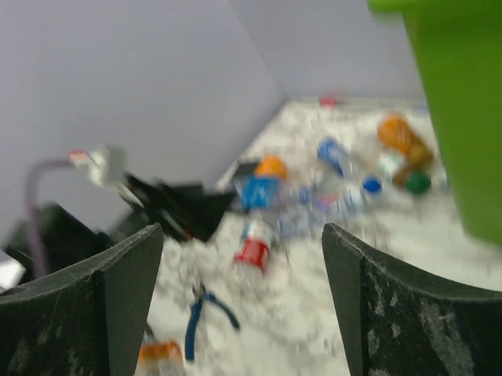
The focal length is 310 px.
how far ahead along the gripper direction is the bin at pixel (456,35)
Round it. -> 6 inches
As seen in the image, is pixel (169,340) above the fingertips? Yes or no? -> no
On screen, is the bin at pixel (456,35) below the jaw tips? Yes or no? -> no
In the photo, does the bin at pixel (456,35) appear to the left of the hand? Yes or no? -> no
